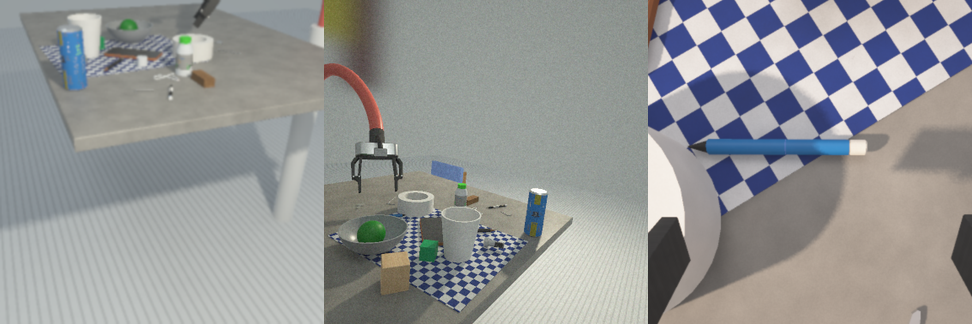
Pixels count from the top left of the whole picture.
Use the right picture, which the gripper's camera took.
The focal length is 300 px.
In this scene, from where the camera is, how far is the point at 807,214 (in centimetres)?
17.6

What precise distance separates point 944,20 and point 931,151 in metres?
0.08

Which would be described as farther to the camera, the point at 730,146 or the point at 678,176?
the point at 730,146

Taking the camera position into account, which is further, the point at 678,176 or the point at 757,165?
the point at 757,165

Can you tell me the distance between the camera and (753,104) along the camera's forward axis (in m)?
0.19

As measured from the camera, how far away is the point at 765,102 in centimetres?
18.7

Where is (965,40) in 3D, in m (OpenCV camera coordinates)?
(0.095, -0.073, 0.190)

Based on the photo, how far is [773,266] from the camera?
17.2cm

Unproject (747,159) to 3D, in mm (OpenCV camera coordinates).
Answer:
(-37, -1, 181)

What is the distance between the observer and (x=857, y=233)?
173 millimetres

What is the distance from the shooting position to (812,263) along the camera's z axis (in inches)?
6.74

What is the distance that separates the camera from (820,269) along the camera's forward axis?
17.1 cm

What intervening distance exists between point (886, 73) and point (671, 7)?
0.453ft

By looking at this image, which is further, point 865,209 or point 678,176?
point 865,209

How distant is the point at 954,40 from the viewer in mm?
190

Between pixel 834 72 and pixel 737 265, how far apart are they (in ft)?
0.42

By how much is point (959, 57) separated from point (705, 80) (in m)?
0.15
